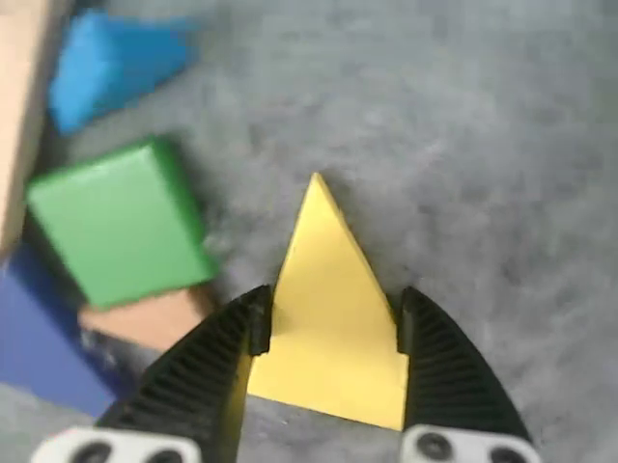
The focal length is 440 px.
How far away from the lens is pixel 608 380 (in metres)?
0.142

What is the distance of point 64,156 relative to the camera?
0.362 ft

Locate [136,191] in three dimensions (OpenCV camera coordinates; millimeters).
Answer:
(-40, -9, 106)

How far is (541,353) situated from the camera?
13.6 cm

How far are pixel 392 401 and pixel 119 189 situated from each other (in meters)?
0.098

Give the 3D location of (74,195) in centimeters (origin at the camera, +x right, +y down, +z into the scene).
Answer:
(-5.6, -0.8, 10.7)

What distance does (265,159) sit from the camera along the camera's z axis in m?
0.107

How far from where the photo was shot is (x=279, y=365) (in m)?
0.131

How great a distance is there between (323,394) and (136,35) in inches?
4.36

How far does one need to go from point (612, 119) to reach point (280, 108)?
0.079 meters

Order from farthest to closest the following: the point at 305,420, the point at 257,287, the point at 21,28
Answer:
1. the point at 305,420
2. the point at 257,287
3. the point at 21,28

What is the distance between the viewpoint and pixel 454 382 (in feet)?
0.295

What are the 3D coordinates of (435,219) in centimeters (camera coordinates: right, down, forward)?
(3.5, -0.2, 11.5)

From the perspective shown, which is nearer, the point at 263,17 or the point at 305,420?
the point at 263,17

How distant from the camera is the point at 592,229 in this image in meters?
0.117

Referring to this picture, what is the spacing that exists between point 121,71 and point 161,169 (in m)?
0.023

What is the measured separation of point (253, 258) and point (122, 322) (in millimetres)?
42

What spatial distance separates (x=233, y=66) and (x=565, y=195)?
3.48 inches

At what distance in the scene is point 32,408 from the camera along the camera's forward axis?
5.83 inches

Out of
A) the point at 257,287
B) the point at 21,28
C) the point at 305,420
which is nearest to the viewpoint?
the point at 21,28

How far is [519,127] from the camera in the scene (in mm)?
104

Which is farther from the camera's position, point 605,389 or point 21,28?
point 605,389

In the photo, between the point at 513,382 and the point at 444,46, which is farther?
the point at 513,382
